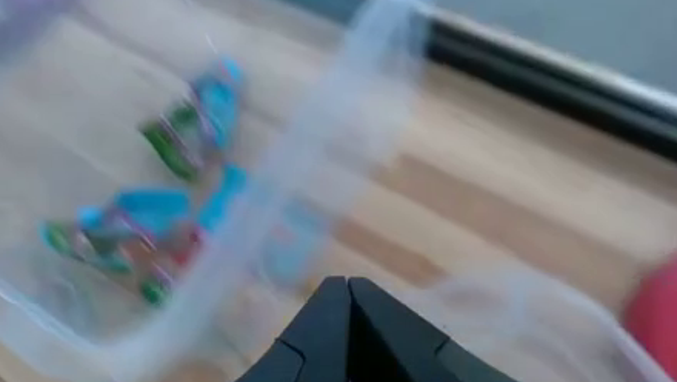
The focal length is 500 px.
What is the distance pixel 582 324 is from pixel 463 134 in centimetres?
12.8

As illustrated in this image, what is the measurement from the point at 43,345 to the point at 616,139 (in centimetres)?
36.3

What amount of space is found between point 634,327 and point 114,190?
0.31 metres

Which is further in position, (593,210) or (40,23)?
(40,23)

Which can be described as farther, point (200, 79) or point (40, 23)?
point (40, 23)

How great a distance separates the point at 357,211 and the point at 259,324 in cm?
8.8

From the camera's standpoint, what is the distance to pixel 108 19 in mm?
400

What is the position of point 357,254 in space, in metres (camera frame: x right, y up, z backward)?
(0.011, -0.037, -0.292)

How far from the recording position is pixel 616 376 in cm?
25.2

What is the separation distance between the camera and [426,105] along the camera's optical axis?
1.092ft

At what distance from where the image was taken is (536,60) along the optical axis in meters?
0.33

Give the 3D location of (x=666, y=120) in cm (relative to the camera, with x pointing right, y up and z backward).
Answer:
(18.8, 4.0, -30.1)

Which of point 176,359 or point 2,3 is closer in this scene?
point 176,359

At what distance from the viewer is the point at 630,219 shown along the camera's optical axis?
0.943 feet

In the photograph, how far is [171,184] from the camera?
32.5cm

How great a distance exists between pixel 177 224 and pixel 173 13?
7.44 inches

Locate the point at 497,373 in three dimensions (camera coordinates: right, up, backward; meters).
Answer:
(0.021, -0.024, -0.066)

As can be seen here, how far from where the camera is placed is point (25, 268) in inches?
12.11

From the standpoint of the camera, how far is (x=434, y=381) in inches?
2.47

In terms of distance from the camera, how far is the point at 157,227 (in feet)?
0.99

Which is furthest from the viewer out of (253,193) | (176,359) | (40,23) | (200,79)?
(40,23)

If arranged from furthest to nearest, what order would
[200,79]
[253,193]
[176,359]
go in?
1. [200,79]
2. [253,193]
3. [176,359]

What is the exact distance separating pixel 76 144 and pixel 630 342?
362 mm
